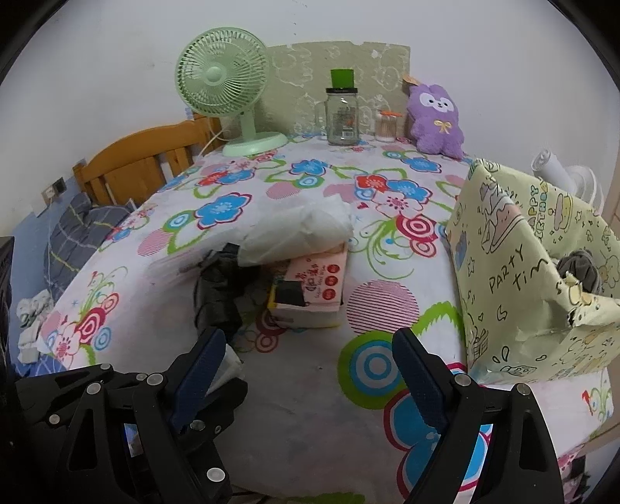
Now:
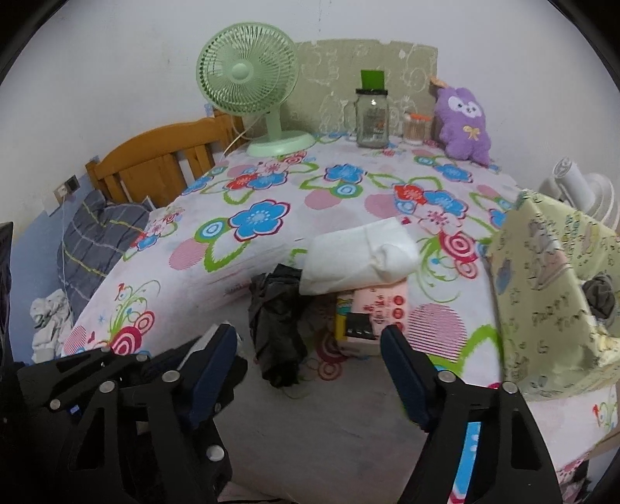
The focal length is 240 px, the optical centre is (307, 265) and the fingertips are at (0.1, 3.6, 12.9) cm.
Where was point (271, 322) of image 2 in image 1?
[207, 289]
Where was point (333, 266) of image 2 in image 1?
[267, 237]
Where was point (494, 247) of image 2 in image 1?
[451, 223]
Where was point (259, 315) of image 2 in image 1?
[198, 285]
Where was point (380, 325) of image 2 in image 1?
[312, 292]
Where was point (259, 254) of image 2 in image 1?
[215, 239]
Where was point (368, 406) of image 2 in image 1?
[303, 381]
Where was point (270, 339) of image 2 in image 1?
[203, 304]
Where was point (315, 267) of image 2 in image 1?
[251, 239]
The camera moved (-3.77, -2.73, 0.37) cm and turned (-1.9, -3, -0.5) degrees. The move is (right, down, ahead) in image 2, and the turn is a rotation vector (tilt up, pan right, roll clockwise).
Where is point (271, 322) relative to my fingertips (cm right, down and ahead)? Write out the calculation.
Same point in image 1: (207, 289)
Lens distortion: too large to triangulate
Depth ≈ 15.7 cm
Right of the camera = (x - centre x) × depth / focal length = (271 - 307) × 15.7 / 240 = -2.4 cm
Down from the camera = (y - centre y) × depth / focal length = (322 - 265) × 15.7 / 240 = 3.7 cm
From the fingertips = (right, down, depth) - fingertips = (-2.4, 3.7, 15.7) - (0.1, 3.6, 12.9) = (-2.5, 0.1, 2.8) cm
Between the fingers? no
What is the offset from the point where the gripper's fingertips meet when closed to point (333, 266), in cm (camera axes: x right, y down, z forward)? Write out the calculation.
Same point in image 1: (267, 237)
Lens distortion: small
Without the rotation = (267, 237) rotated by (1.9, 3, 0.5) degrees = (280, 229)
Disparity in x = 280 - 333 = -53 px
Pixels from centre = 280 - 307 = -27 px
Depth = (focal length × move right - pixels from centre × move ahead) / disparity = (240 × (-3.77) - (-27) × 0.37) / (-53) = (-904.8 - (-9.99)) / (-53) = -894.81 / (-53) = 16.9 cm
Right of the camera = (x - centre x) × depth / focal length = (333 - 307) × 16.9 / 240 = 1.8 cm
Down from the camera = (y - centre y) × depth / focal length = (266 - 265) × 16.9 / 240 = 0.1 cm
From the fingertips = (right, down, depth) - fingertips = (1.8, 0.1, 16.9) - (0.1, 3.6, 12.9) = (1.7, -3.5, 4.0) cm
Between the fingers? no
